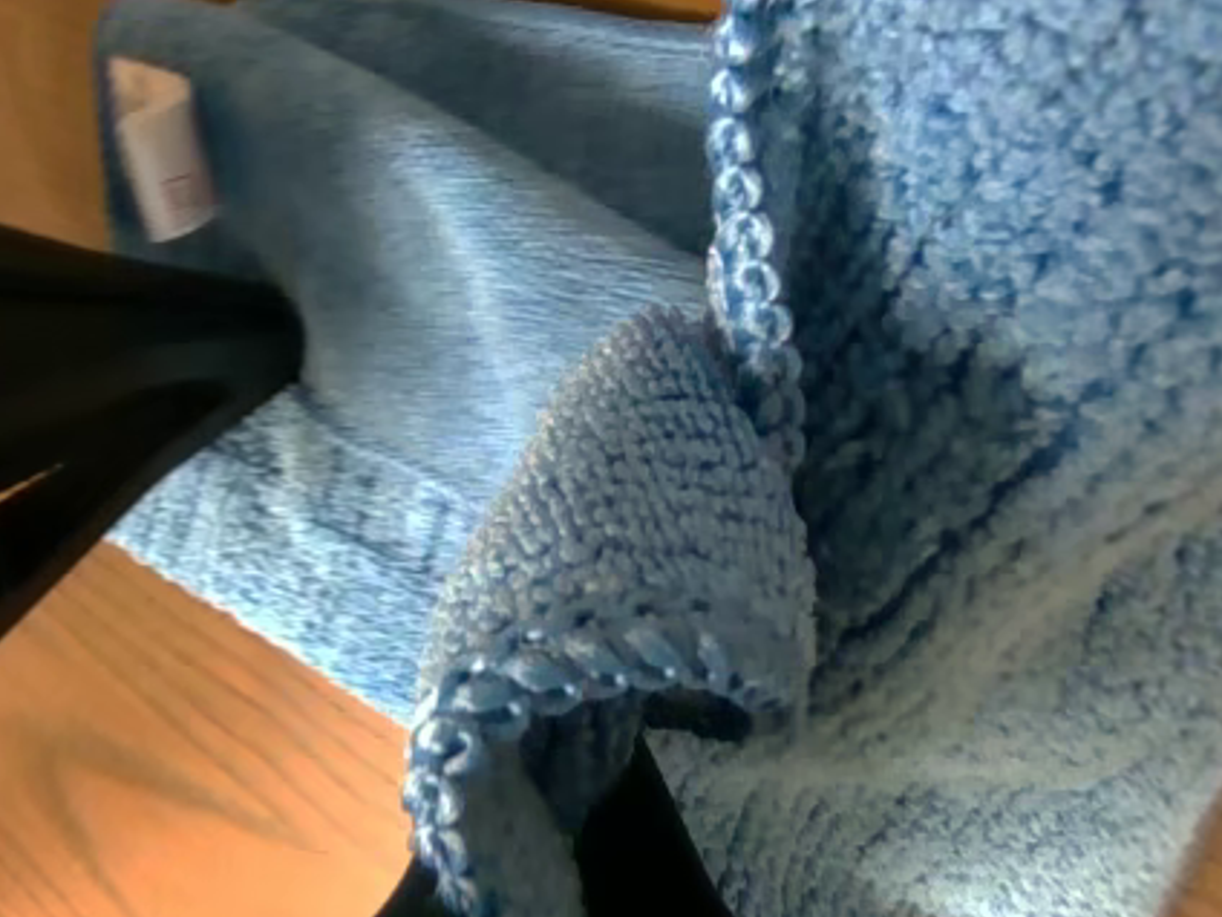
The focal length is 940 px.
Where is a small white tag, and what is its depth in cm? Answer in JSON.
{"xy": [151, 99], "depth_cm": 14.8}
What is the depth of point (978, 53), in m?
0.100
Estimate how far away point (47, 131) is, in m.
0.203
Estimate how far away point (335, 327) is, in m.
0.157
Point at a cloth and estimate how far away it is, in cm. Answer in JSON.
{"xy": [940, 500], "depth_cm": 11.0}
